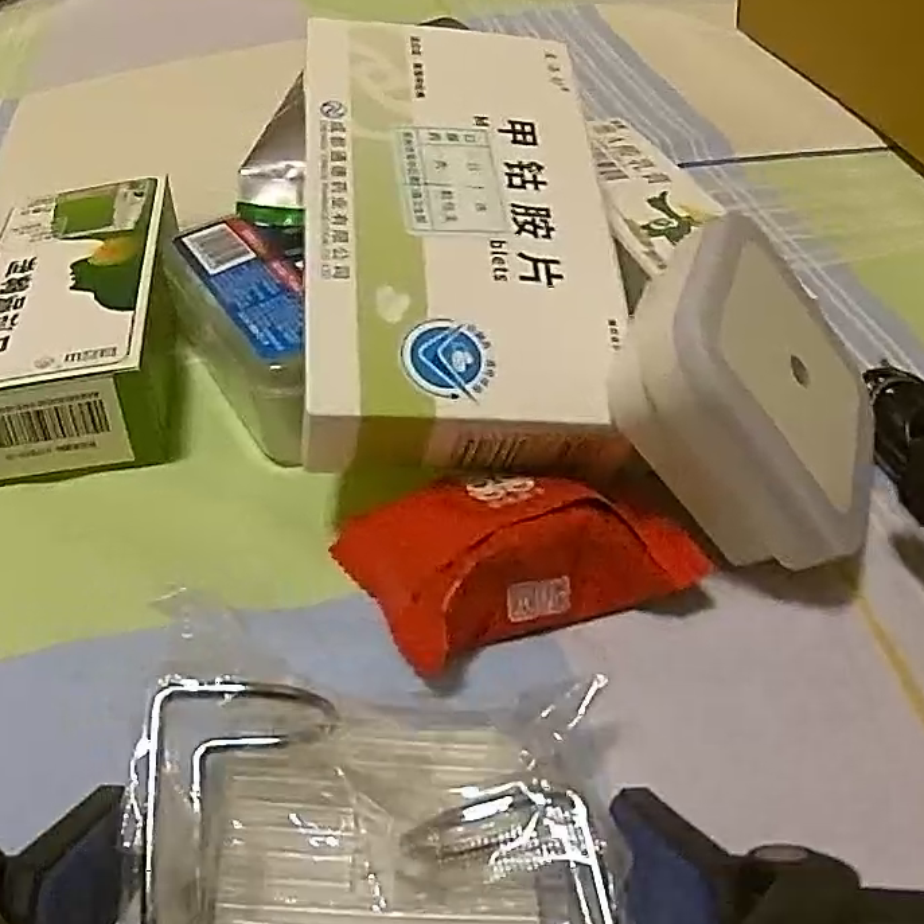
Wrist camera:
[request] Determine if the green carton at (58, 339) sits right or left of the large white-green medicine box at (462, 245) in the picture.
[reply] left
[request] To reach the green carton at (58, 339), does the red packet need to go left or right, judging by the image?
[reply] left
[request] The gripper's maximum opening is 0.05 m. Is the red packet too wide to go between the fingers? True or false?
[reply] false
